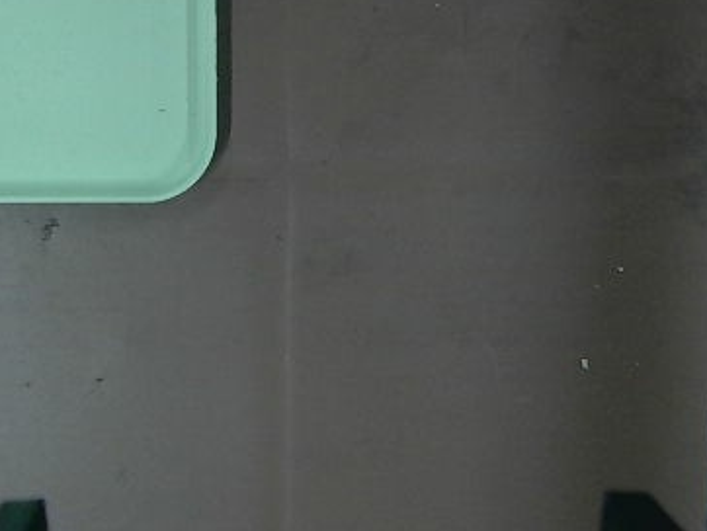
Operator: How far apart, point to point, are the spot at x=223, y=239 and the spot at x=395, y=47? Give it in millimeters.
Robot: Straight line: 129 mm.
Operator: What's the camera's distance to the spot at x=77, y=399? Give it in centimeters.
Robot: It's about 45.9 cm away.
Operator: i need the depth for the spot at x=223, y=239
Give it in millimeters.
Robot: Depth: 453 mm.
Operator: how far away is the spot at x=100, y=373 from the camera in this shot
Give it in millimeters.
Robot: 458 mm from the camera.
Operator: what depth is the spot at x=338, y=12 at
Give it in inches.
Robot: It's 17.2 in away.
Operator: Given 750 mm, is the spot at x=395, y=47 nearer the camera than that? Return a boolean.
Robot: true
